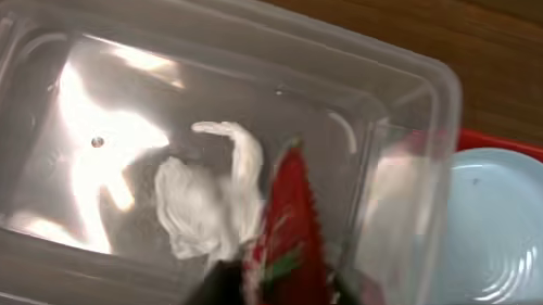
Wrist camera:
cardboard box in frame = no
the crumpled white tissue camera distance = 25.0 centimeters
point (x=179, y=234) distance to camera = 25.5 centimeters
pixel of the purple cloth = not in the image
